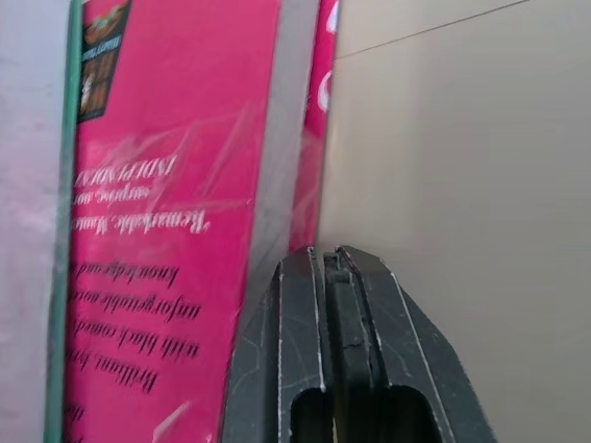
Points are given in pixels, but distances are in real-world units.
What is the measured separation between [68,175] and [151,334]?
0.061 metres

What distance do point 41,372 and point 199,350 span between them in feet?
0.173

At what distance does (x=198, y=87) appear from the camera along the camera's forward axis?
0.354 ft

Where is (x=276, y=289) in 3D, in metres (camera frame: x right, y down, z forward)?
(-0.003, 0.012, 0.075)

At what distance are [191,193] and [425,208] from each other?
57 millimetres

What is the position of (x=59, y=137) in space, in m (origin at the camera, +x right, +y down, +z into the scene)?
(-0.075, -0.027, 0.127)

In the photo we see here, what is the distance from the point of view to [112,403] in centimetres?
10.2

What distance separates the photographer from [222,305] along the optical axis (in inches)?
3.54

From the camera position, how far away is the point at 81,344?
11.1 cm

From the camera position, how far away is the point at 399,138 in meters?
0.106

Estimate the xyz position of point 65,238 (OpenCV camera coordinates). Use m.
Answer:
(-0.068, 0.005, 0.120)

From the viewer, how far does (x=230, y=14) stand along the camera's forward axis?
107 mm

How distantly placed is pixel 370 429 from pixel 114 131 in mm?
106

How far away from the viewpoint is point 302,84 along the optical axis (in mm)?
104

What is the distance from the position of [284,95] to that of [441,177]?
1.68 inches

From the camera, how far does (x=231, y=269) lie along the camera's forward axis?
90 mm

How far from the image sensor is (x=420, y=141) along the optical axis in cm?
10.3

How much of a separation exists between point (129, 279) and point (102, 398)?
3.1 centimetres
